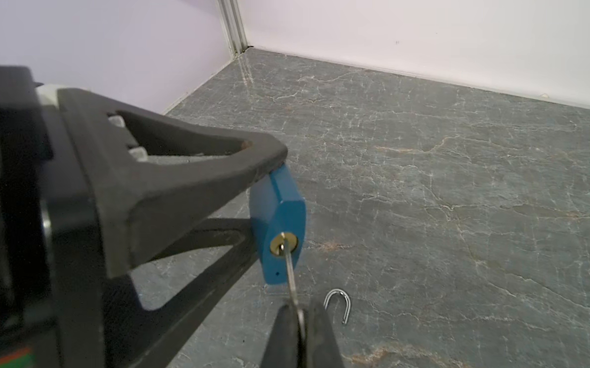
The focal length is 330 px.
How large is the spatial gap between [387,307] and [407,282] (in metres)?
0.03

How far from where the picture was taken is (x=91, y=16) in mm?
527

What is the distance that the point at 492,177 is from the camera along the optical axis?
426 millimetres

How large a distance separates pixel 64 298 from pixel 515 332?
36.0 cm

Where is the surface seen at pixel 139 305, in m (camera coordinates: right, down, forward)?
(-0.051, 0.036, 0.116)

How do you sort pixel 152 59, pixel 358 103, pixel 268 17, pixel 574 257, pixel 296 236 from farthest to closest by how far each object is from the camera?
pixel 268 17, pixel 152 59, pixel 358 103, pixel 574 257, pixel 296 236

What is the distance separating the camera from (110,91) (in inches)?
23.43

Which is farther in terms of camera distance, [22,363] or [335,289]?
[335,289]

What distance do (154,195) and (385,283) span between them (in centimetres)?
32.6

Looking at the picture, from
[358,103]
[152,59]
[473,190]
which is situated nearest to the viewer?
[473,190]

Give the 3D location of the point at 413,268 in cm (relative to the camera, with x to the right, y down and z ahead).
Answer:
(12.8, 8.2, 36.9)

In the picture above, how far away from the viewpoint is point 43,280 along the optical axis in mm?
76

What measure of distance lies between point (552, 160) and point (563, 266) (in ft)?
0.48

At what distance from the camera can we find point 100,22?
541 millimetres

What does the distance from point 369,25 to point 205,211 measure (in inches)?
24.13

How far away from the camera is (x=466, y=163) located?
17.62 inches

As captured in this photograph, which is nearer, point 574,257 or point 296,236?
point 296,236

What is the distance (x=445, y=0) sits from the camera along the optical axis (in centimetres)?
51.4

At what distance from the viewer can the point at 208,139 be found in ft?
0.42

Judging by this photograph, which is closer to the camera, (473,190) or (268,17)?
(473,190)

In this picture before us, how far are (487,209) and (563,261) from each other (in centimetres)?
8.1

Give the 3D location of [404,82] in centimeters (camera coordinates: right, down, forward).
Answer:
(20.1, -17.6, 58.5)

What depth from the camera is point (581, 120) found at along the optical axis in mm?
462
